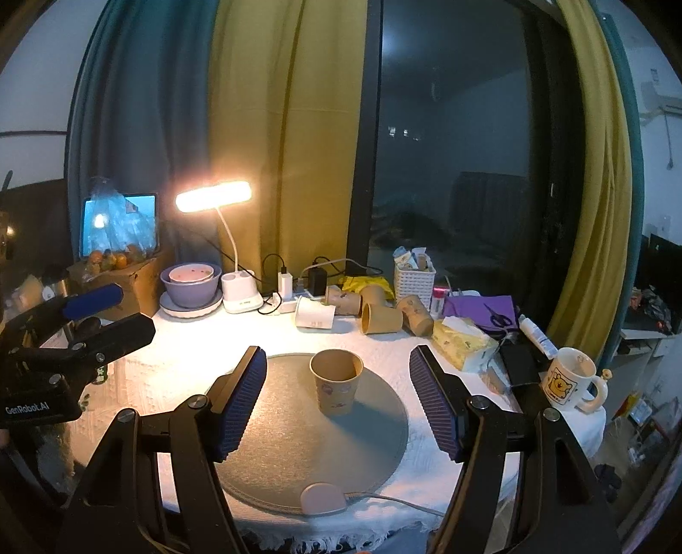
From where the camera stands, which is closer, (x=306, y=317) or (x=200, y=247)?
(x=306, y=317)

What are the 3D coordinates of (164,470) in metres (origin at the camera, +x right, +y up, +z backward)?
(-0.225, -0.246, -0.210)

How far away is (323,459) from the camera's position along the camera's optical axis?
28.3 cm

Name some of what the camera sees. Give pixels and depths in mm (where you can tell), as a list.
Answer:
- white cup (314,315): 573 mm
- bear mug (568,378)
- white basket (413,279): 663 mm
- tissue box (463,339): 463 mm
- lit desk lamp (212,197): 468 mm
- pink puck (323,497): 220 mm

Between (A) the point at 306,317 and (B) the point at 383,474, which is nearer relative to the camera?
(B) the point at 383,474

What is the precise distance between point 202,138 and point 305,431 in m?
0.645

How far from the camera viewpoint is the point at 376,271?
0.782m

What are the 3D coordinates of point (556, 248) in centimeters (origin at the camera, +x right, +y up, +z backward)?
(91.1, 12.5, -83.9)

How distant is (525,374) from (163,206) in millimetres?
985

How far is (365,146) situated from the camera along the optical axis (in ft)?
2.211

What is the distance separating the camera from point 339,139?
0.575m

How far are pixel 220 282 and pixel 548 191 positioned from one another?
50.48 inches

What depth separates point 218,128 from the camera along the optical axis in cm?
50.4

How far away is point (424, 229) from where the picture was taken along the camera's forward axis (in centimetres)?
86.1

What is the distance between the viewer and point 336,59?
0.473 meters

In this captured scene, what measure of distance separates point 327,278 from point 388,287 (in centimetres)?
17.4

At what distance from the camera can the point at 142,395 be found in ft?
1.045

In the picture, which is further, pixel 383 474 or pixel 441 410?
pixel 383 474
